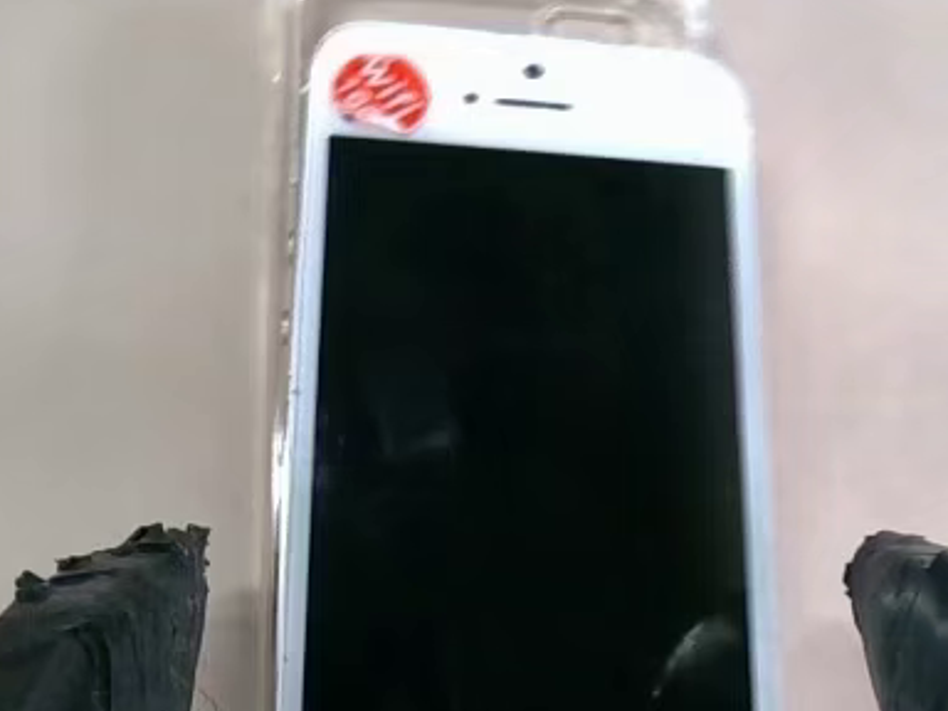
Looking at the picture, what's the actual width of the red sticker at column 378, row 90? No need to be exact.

Roughly 1 cm.

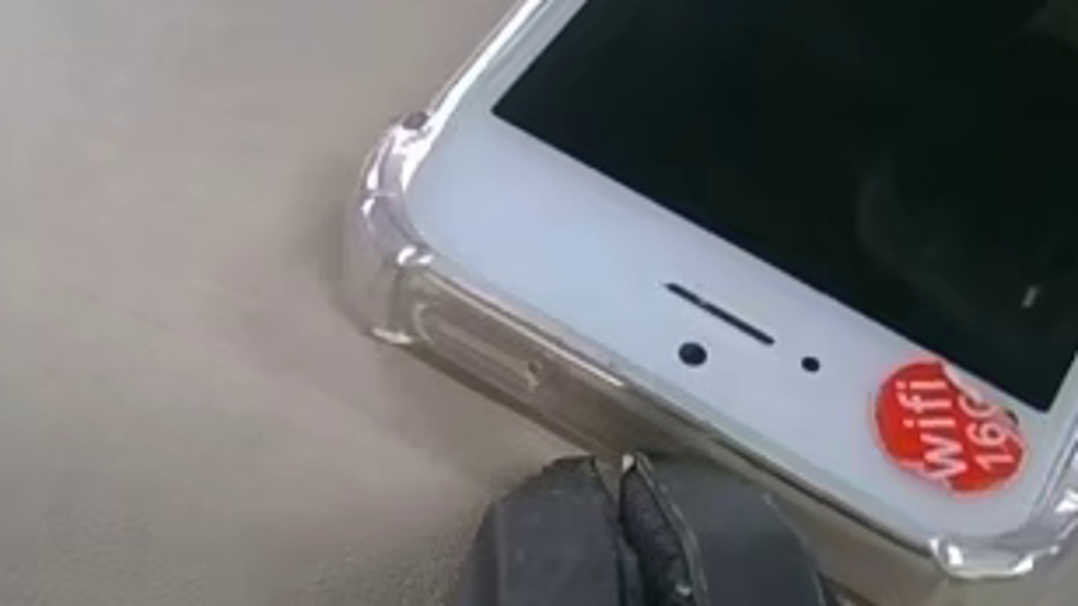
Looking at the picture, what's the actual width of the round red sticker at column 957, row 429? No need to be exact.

Roughly 1 cm.

